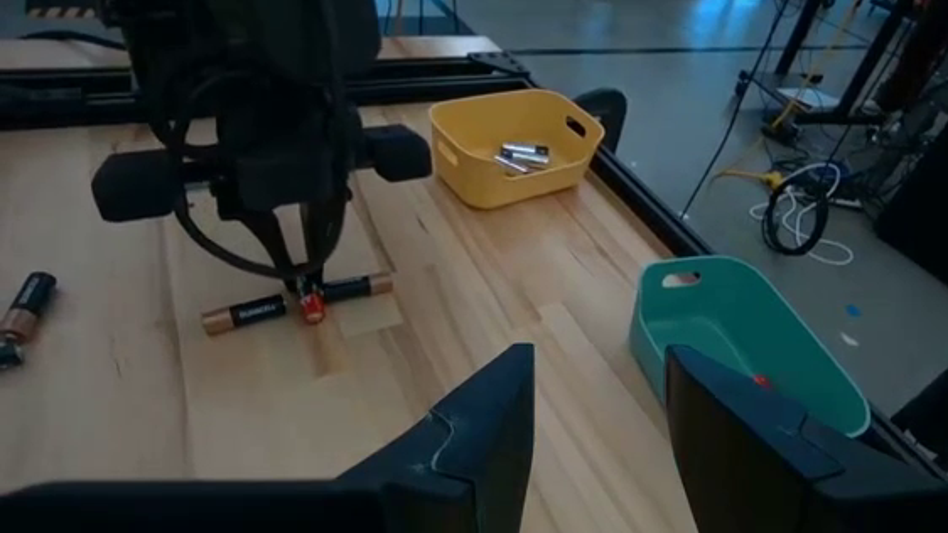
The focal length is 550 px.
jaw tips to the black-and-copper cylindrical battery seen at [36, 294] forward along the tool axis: 208 millimetres
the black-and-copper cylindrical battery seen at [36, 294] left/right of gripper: Left
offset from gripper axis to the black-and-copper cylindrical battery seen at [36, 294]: Left 320 millimetres / down 72 millimetres
